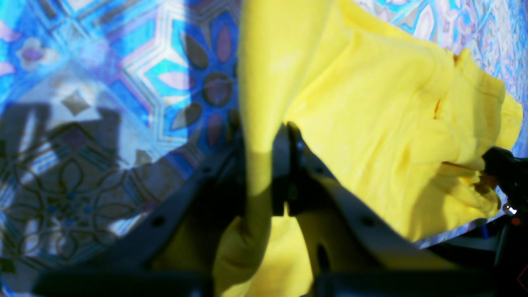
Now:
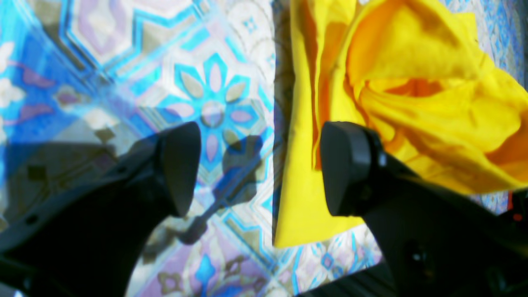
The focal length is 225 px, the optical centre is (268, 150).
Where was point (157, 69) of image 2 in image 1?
[149, 24]
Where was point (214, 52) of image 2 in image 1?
[224, 10]
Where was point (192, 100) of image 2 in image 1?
[193, 70]
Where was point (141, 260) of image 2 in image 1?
hidden
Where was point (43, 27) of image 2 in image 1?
out of view
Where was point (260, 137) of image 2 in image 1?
hidden
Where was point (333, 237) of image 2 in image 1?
hidden
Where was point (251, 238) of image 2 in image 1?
hidden
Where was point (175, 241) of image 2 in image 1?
hidden
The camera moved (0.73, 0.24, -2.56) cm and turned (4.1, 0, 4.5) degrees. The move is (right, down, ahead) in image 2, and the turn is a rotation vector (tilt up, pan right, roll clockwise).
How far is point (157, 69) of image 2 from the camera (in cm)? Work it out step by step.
Same point in image 1: (149, 24)
Lens distortion: small
Without the rotation = (149, 24) rotated by (-4.1, 0, -4.5) degrees = (145, 54)
Shift in y = 54 - 69 = -15 px
Pixels from centre = 54 - 150 = -96 px
Depth = (focal length × move down - pixels from centre × move ahead) / shift = (225 × 0.24 - (-96) × (-2.56)) / (-15) = (54 - 245.76) / (-15) = -191.76 / (-15) = 12.8 cm
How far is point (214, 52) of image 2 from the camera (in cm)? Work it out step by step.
Same point in image 1: (224, 10)
Lens distortion: small
Without the rotation = (224, 10) rotated by (-4.1, 0, -4.5) degrees = (216, 35)
Shift in y = 35 - 52 = -17 px
Pixels from centre = 35 - 150 = -115 px
Depth = (focal length × move down - pixels from centre × move ahead) / shift = (225 × 0.24 - (-115) × (-2.56)) / (-17) = (54 - 294.4) / (-17) = -240.4 / (-17) = 14.1 cm
